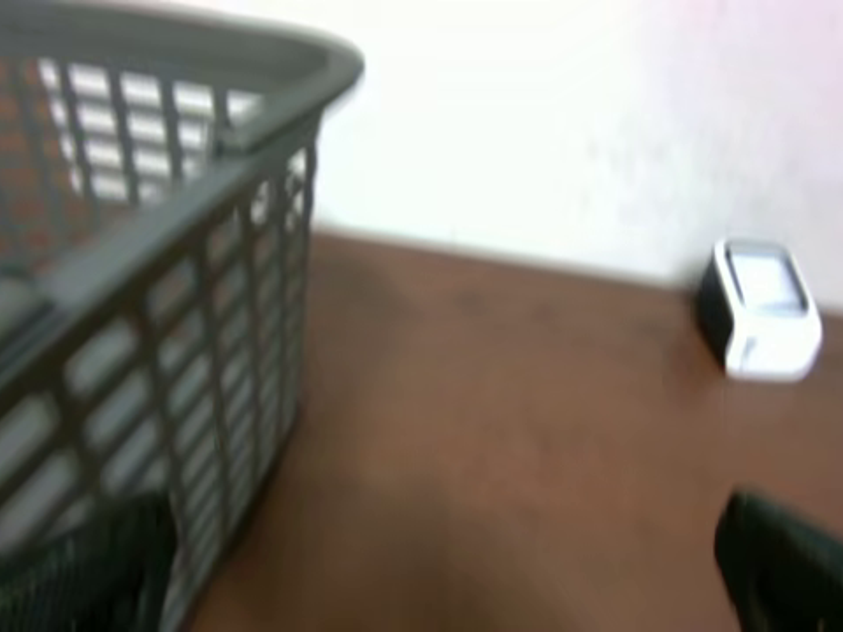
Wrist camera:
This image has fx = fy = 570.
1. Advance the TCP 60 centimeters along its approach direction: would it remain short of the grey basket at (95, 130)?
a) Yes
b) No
b) No
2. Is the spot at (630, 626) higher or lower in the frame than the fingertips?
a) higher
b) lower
b) lower
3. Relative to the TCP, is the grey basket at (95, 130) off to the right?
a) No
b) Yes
a) No
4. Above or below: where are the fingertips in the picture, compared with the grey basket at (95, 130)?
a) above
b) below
b) below
